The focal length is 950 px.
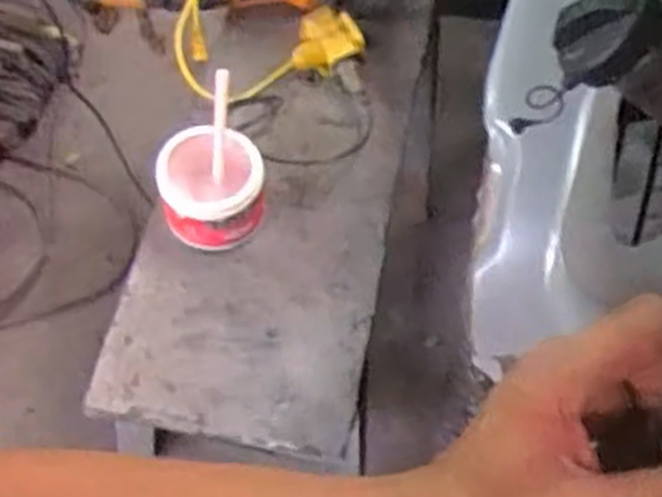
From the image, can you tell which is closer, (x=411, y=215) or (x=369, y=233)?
(x=369, y=233)

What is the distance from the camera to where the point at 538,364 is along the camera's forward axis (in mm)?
324

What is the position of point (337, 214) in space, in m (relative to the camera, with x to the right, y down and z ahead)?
(0.007, -0.035, 0.984)

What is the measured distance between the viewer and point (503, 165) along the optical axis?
74.7 centimetres

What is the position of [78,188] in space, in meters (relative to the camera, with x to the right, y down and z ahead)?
(-0.450, -0.107, 1.697)

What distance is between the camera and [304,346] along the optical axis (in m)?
0.937

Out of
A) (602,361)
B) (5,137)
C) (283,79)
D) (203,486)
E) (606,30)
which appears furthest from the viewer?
(5,137)

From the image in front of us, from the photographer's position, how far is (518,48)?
30.38 inches

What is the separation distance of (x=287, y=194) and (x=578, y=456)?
2.299 ft

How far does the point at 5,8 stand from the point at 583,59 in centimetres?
148.7

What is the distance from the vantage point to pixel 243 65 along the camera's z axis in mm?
1112

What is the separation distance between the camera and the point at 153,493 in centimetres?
40.6

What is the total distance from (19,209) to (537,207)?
1.124 m

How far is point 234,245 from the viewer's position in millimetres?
958

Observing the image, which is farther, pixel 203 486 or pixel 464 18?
pixel 464 18

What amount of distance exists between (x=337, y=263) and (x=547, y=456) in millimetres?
638

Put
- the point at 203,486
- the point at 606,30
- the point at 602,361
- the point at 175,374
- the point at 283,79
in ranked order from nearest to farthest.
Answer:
1. the point at 602,361
2. the point at 203,486
3. the point at 606,30
4. the point at 175,374
5. the point at 283,79

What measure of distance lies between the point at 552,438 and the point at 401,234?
4.559 ft

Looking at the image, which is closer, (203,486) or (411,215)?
(203,486)

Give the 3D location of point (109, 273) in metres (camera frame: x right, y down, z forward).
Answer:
(-0.375, 0.042, 1.616)

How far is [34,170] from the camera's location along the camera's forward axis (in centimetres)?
171.1

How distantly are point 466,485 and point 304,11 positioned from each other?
2.827ft

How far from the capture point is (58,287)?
161.8 centimetres
